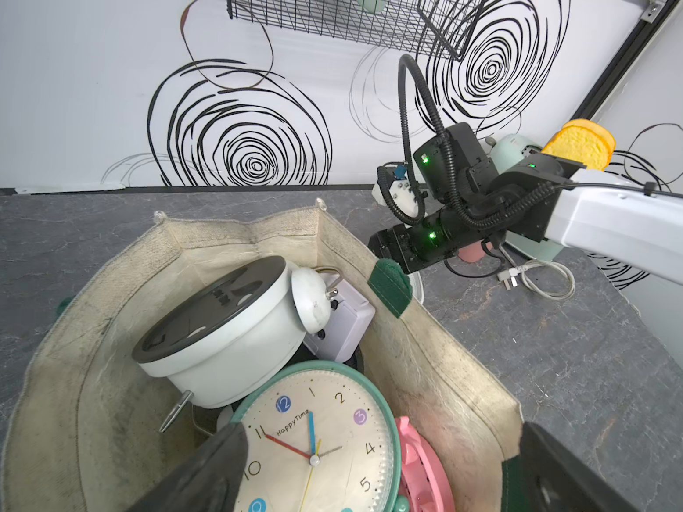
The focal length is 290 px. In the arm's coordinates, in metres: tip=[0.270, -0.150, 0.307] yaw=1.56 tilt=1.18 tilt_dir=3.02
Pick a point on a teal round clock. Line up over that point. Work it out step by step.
Teal round clock: pixel (322, 467)
Going straight down, the gripper lands at: (331, 483)
Error right in the picture ≈ -0.007 m
Error up in the picture ≈ 0.009 m
Picture right, in the arm's axes = (cos(yaw), sin(yaw)) = (cos(1.56), sin(1.56)) = (0.011, 1.000)
Picture up, in the arm's axes = (-sin(yaw), cos(yaw)) = (-1.000, 0.011)
Move = error right × picture right + error up × picture up = -0.007 × (0.011, 1.000) + 0.009 × (-1.000, 0.011) = (-0.009, -0.007) m
New position = tip + move = (0.270, -0.150) + (-0.009, -0.007) = (0.261, -0.157) m
Distance to move = √((-0.009)² + (-0.007)²) = 0.011 m
Lined up already (within 0.02 m)? 0.011 < 0.02, so yes
